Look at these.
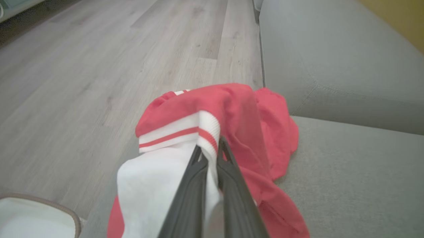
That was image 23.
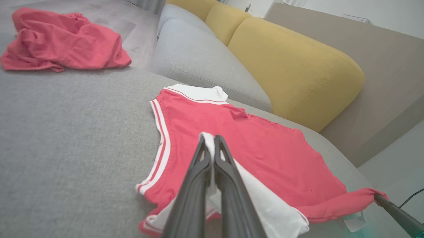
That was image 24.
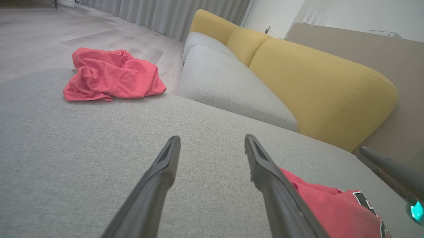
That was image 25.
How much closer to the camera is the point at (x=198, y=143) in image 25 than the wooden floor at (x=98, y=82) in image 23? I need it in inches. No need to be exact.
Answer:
25
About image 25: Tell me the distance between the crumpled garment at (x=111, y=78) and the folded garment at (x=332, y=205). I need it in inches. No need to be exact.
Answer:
16
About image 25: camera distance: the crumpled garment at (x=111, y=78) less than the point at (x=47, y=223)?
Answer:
nope
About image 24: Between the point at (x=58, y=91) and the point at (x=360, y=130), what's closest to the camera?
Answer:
point at (x=58, y=91)
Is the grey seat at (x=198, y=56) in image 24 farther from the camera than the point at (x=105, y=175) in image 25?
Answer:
yep
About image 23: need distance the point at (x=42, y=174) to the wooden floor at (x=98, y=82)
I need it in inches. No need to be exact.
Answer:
21
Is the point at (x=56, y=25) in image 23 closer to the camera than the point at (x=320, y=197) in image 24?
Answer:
nope
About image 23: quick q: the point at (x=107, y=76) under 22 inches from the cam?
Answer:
nope
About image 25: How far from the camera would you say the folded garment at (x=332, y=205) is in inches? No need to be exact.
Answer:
8
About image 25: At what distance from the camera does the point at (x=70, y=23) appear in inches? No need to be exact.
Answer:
69
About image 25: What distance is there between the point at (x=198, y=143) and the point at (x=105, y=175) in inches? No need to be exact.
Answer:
6
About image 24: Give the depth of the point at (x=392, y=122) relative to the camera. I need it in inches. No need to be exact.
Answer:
27
